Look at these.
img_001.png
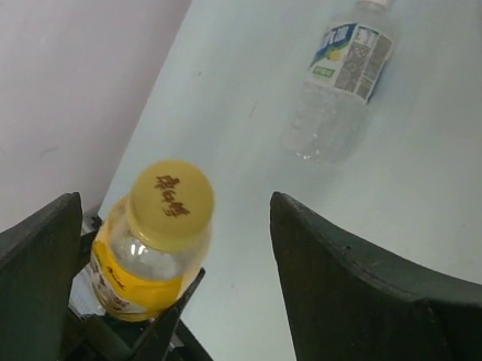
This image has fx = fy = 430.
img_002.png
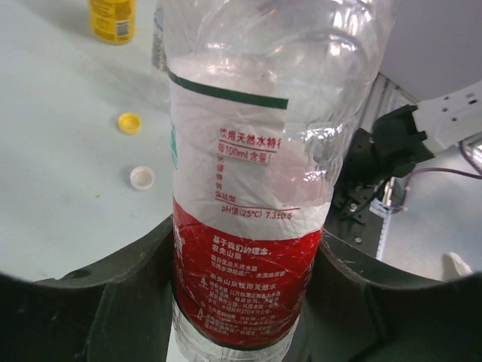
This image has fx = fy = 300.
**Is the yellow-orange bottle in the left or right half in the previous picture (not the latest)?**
Left.

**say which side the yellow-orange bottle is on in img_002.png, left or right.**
Left.

